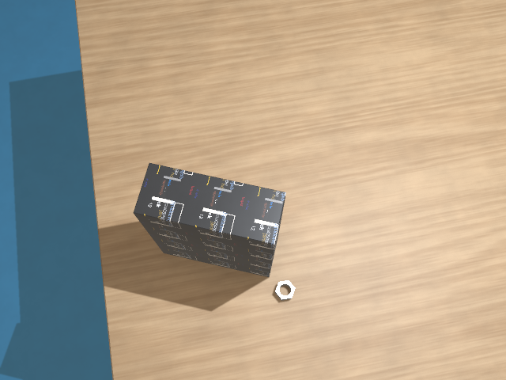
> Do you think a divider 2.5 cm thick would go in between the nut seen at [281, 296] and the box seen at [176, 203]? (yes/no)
no
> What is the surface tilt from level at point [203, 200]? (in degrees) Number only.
0
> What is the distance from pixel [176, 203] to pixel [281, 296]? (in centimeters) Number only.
24.8
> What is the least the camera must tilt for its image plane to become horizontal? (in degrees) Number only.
19
